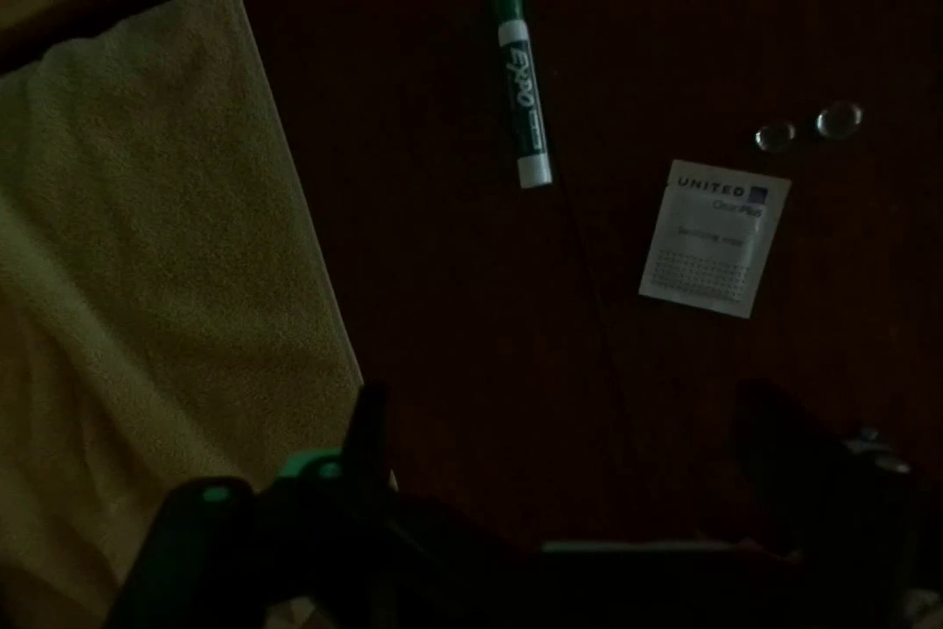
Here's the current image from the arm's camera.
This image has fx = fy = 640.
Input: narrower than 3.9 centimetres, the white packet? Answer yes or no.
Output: No
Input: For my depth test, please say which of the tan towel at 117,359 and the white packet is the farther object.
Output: tan towel
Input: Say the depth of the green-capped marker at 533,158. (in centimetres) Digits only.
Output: 37.8
